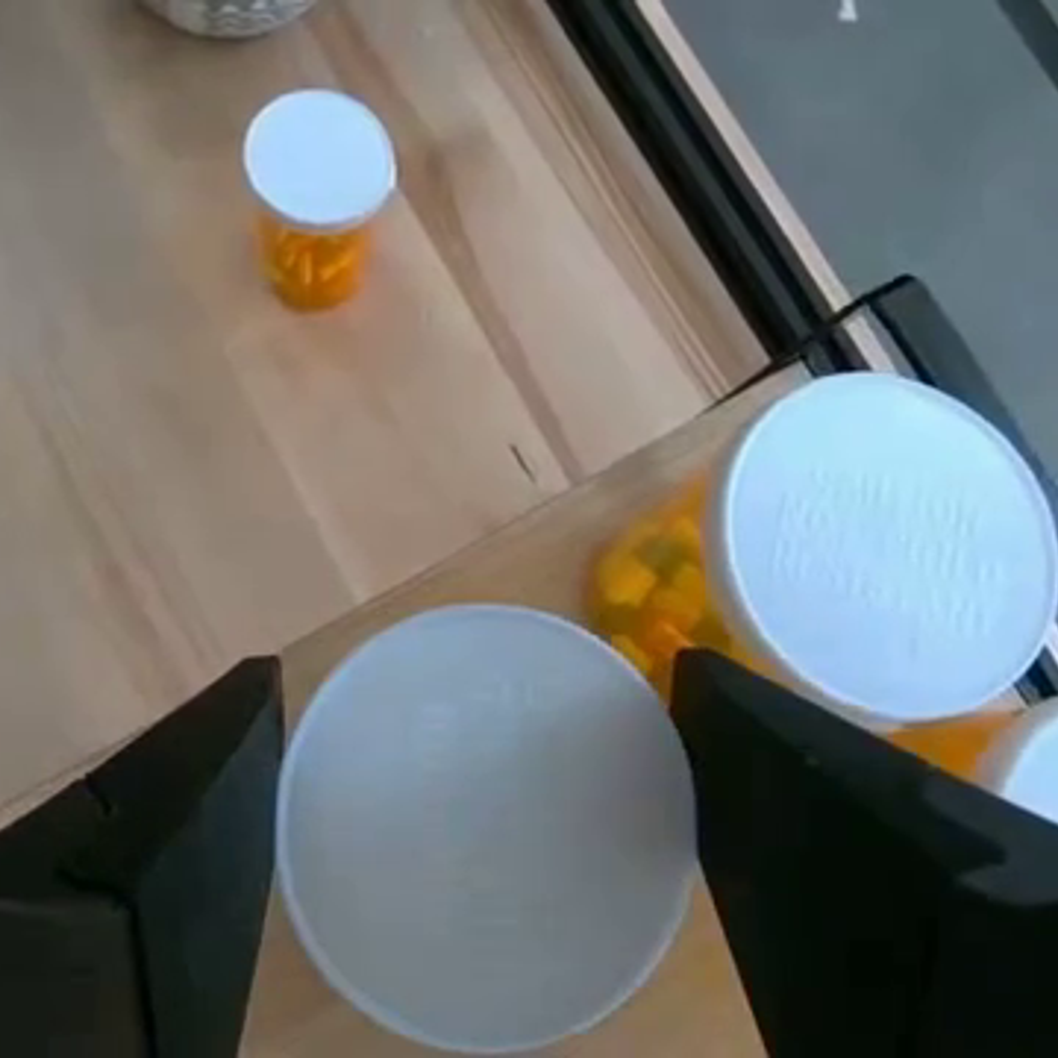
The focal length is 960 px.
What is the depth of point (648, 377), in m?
0.349
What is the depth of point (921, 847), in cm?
6.3
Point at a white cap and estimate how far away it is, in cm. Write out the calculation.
Location: (321, 157)
Edges: (245, 160), (395, 160)
Apparent size = 395 - 245 = 150 px
Actual size: about 4.3 cm
Distance = focal length * actual size / apparent size = 960 * 4.3 / 150 = 27.5 cm
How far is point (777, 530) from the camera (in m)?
0.116
